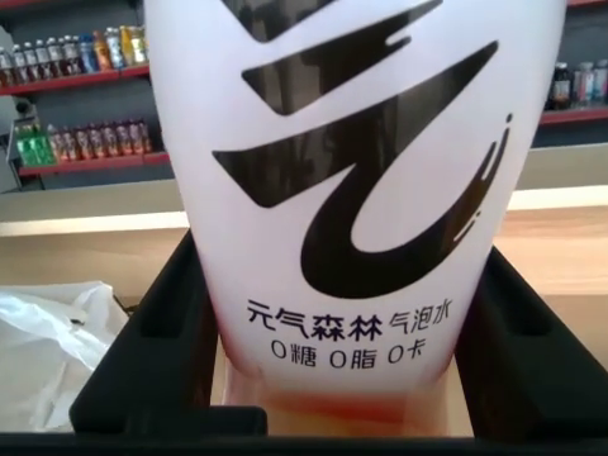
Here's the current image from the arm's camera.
Q: Tell me the distance between the camera and the spot at 521,248. In cm, please. Answer in JSON.
A: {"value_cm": 46.2}
Q: What distance is the spot at 180,105 from the camera at, in cm? Answer in JSON.
A: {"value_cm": 6.2}
Q: Quick one: depth of the spot at 304,290, in cm? Answer in JSON.
A: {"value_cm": 7.1}
